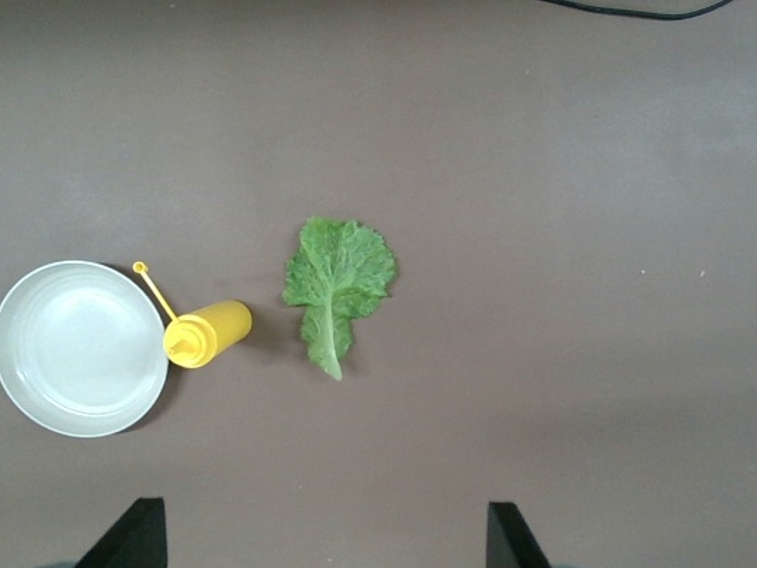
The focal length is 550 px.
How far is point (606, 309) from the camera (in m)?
0.603
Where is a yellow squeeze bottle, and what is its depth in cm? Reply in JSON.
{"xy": [209, 334], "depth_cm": 47.4}
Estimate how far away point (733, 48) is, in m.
0.569
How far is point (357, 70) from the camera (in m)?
0.582
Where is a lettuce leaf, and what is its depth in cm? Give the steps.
Position in the image: (335, 285)
Endpoints: (302, 337), (365, 225)
Apparent size = sqrt((365 - 302)^2 + (337 - 225)^2) = 129 px
Actual size: about 14.1 cm
Distance = focal length * actual size / apparent size = 550 * 14.1 / 129 = 60.1 cm
